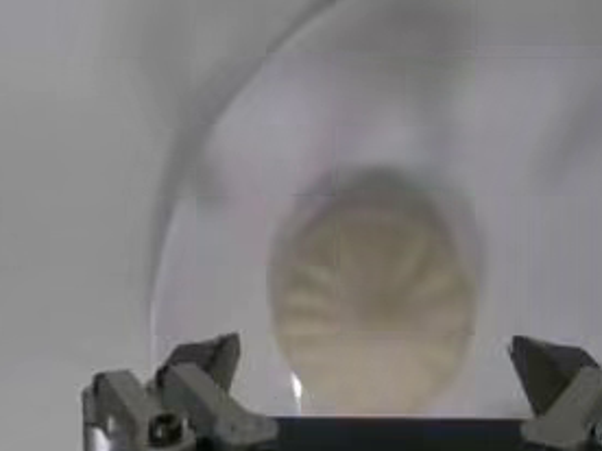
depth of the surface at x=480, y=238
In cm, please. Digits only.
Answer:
29.2
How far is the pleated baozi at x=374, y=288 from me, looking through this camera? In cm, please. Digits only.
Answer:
29.3
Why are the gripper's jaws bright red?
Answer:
They aren't red; they're dark grey.
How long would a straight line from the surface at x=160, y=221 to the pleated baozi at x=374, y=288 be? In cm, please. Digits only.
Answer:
9.2
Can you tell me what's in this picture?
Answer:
A blurry view from above shows a round, cream-coloured item that looks like a bun on a white, plate-like surface, with a gripper's jaws at the bottom edge.
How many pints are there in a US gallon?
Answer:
There are 8 pints in a US gallon.
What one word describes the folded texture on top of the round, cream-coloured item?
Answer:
pleated
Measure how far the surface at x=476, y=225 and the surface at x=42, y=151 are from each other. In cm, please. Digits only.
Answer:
18.0
